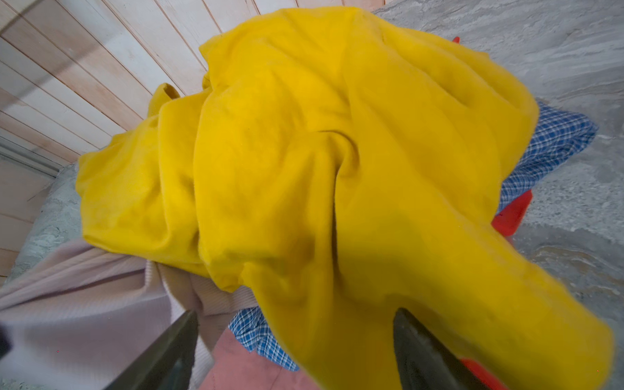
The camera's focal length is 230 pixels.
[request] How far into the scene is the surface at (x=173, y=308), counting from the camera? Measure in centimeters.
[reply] Approx. 11.2 centimeters
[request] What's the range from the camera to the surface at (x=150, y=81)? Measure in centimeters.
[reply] Approx. 44.9 centimeters
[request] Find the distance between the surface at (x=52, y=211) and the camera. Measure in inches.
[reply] Approx. 19.5 inches
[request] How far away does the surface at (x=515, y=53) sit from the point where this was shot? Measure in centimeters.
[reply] Approx. 26.6 centimeters
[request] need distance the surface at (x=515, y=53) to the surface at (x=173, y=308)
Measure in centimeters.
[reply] Approx. 38.3 centimeters
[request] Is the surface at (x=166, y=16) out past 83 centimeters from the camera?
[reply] No
